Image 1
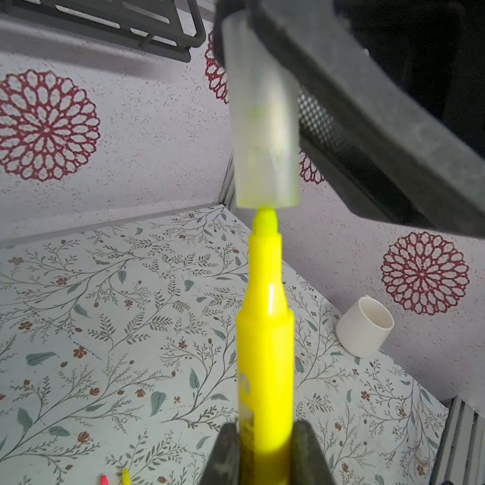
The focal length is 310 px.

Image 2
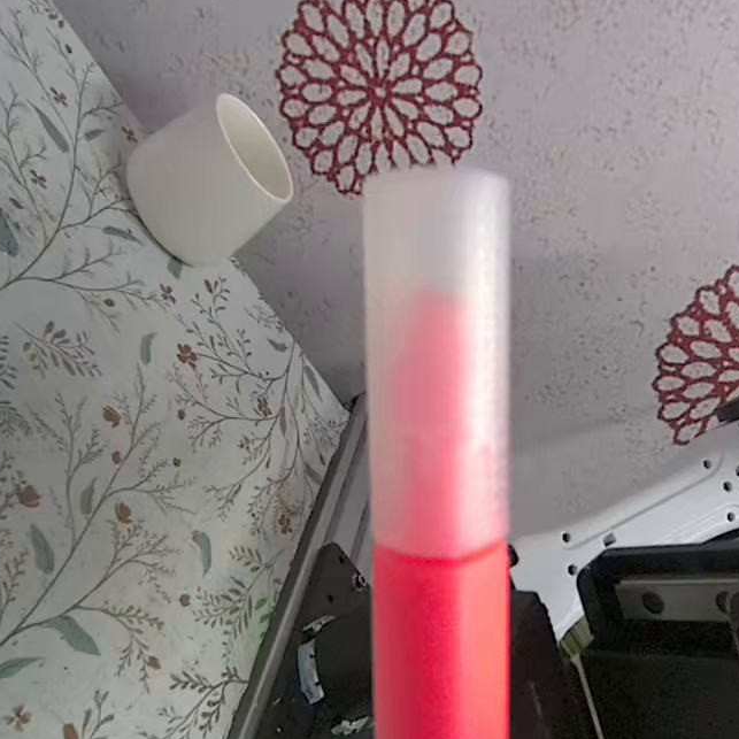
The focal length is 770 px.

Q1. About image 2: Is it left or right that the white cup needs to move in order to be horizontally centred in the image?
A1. Right.

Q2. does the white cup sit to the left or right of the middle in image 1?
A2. Right.

